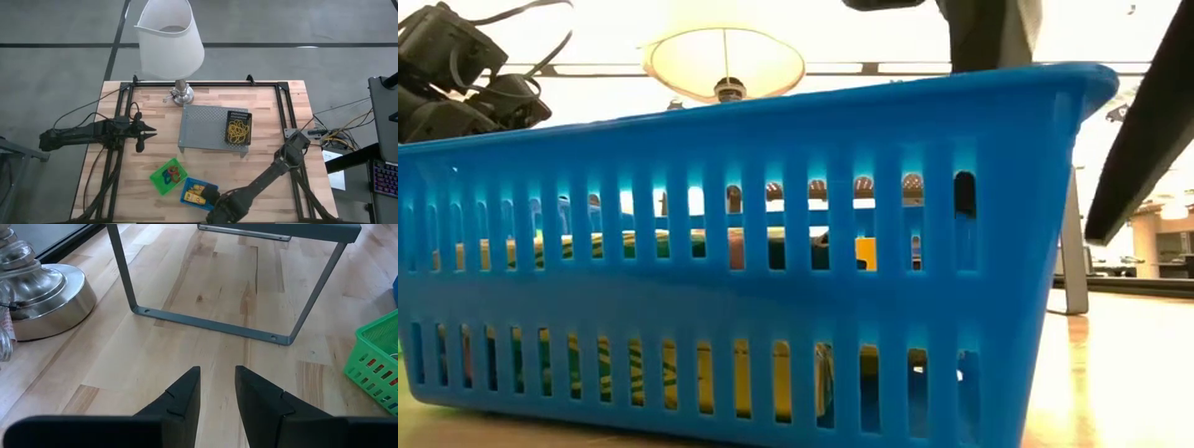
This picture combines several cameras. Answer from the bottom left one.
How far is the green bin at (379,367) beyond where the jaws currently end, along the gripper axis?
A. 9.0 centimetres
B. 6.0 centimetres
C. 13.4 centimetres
B.
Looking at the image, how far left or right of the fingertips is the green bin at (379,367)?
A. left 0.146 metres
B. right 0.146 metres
B.
